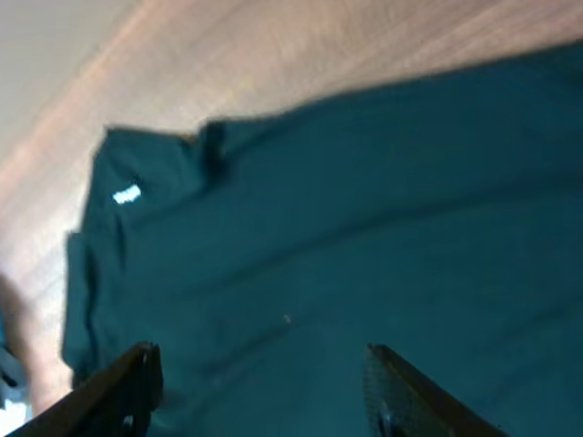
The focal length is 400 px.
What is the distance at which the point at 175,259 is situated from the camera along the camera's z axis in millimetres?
419

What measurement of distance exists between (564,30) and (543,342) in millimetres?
198

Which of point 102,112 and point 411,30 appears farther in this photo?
point 102,112

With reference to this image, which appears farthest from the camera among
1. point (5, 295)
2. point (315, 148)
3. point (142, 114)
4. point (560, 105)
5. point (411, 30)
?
point (5, 295)

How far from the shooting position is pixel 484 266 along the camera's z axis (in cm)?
28.1

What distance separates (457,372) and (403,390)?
250 mm

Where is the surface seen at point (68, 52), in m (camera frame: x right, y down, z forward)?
(-0.270, -0.201, 0.454)

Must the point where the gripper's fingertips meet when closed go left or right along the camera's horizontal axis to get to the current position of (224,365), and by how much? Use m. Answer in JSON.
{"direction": "left", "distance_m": 0.060}

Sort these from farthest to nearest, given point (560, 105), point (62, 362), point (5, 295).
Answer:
point (5, 295) → point (62, 362) → point (560, 105)

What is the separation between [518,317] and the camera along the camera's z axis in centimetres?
27.2

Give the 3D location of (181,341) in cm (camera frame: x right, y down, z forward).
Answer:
(-11.9, 13.3, 41.7)

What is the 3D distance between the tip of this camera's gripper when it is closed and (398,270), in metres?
0.232

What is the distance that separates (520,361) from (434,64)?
0.699 ft

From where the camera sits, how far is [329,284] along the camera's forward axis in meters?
0.335

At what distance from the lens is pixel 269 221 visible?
0.362m

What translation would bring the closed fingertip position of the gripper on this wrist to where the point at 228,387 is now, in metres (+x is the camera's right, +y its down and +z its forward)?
(-0.055, 0.134, 0.292)

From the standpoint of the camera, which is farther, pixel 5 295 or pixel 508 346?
pixel 5 295

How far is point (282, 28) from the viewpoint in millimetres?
351

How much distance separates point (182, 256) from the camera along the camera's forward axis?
41.4 centimetres

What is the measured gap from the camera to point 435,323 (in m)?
0.296

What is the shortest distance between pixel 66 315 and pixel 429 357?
45.9cm

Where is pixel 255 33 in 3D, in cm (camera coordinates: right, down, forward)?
(-3.4, -17.3, 36.5)

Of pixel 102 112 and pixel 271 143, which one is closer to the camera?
pixel 271 143

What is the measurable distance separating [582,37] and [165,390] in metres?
0.473

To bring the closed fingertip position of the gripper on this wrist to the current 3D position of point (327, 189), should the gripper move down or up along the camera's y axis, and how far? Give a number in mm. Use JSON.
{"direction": "up", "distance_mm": 59}

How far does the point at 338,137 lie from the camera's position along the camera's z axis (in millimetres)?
329

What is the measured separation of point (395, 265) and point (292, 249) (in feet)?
0.296
